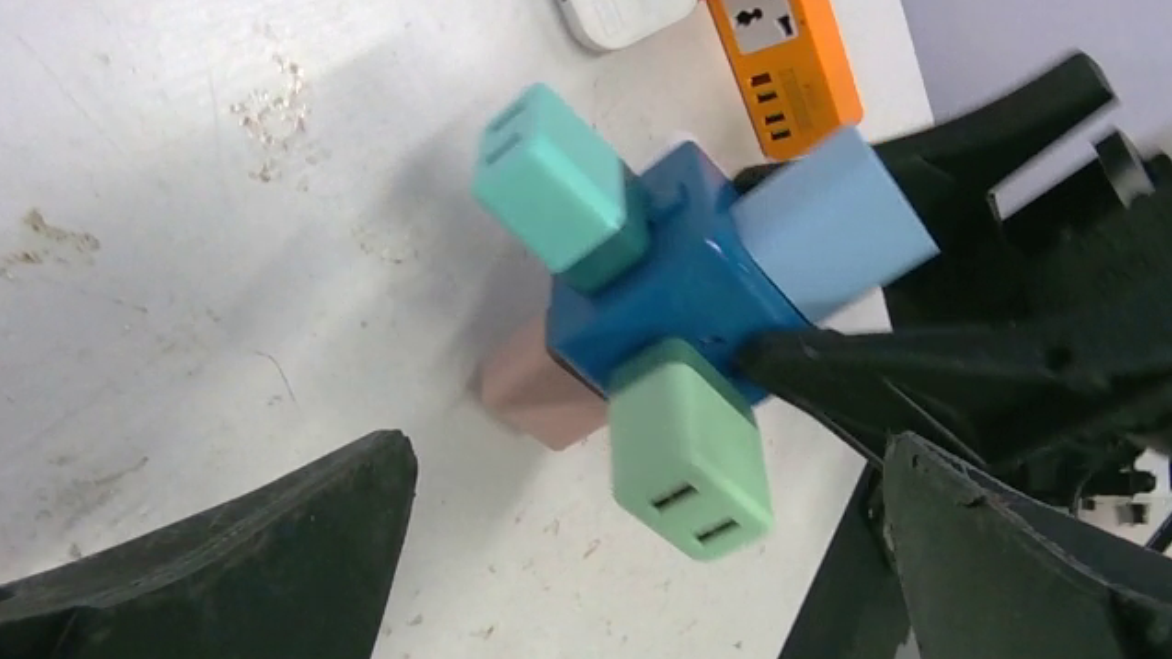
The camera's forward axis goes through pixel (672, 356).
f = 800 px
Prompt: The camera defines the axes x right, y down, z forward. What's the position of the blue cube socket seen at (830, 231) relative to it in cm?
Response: [4.3, -3.4, 21.5]

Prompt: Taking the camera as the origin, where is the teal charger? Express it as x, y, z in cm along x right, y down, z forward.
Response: [-3.0, -4.3, 20.0]

